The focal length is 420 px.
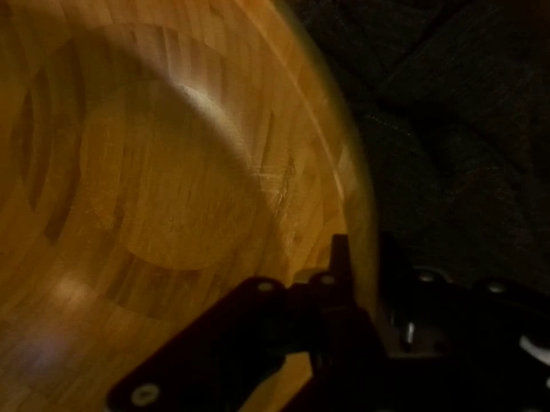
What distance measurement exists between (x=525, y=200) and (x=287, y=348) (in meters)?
0.45

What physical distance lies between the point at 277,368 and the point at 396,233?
0.40m

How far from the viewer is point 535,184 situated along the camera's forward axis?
0.47 meters

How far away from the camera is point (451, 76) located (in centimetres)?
44.6

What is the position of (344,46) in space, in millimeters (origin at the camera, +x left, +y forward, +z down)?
(-82, 496, -189)

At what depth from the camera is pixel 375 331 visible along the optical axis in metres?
0.09

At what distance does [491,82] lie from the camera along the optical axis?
433 mm

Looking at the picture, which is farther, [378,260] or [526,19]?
[526,19]

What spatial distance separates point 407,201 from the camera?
496 mm

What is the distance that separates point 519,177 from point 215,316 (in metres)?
0.46

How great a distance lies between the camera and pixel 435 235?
52.3 cm

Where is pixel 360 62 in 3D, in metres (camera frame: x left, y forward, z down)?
(-0.102, 0.498, -0.171)

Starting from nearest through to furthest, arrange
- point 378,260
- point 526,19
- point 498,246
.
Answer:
point 378,260 → point 526,19 → point 498,246

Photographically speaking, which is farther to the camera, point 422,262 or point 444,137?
point 422,262

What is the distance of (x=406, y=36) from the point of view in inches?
17.82

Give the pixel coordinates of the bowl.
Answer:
(164, 182)

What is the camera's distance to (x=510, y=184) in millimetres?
459

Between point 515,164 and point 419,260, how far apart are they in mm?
163
